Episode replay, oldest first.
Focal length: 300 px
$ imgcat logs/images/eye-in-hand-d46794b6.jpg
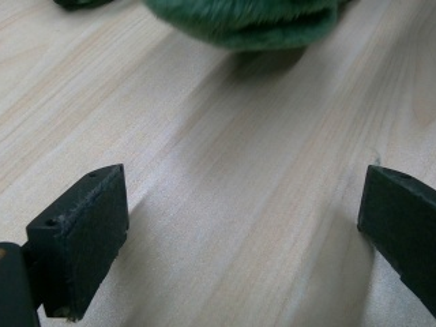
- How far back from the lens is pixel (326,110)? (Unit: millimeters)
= 126
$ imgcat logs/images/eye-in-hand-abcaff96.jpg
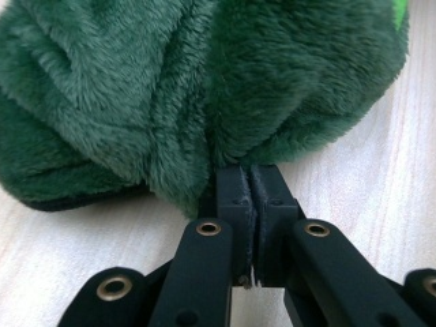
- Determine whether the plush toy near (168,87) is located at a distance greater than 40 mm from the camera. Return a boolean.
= True
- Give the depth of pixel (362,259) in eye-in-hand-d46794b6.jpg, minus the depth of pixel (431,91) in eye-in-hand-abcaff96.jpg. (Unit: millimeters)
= -49
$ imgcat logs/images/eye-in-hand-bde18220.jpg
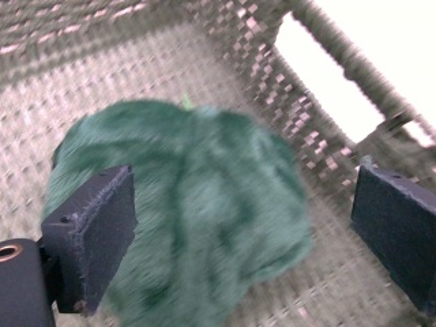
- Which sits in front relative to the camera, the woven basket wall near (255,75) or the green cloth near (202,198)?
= green cloth
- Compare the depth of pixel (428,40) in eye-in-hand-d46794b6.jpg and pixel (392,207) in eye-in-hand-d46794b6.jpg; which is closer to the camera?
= pixel (392,207) in eye-in-hand-d46794b6.jpg
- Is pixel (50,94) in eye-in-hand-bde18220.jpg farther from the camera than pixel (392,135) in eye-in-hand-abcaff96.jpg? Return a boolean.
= True
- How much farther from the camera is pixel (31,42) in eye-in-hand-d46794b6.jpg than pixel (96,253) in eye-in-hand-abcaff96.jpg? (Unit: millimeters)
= 35
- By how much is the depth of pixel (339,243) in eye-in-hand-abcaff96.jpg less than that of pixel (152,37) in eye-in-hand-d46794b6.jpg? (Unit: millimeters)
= 81
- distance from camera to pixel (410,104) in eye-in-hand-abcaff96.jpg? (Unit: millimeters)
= 143
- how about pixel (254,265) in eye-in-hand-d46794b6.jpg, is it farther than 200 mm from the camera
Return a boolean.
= False
